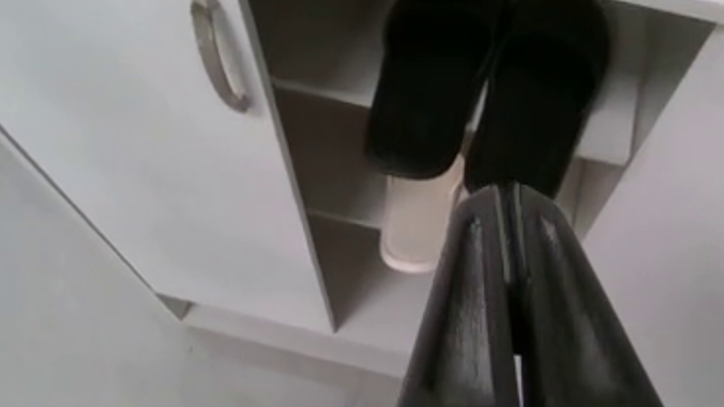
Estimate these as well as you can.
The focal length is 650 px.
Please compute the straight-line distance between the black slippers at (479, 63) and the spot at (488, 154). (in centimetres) Close to 8.1 centimetres.
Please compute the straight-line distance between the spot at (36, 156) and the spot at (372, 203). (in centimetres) Close to 34.0 centimetres.
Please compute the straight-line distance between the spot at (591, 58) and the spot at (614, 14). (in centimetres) Close to 6.8 centimetres.
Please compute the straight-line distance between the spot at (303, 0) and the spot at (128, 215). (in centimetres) Close to 34.4 centimetres.
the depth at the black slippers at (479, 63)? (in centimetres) Somewhere near 53.0 centimetres.
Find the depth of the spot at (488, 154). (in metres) Looks like 0.503 metres.
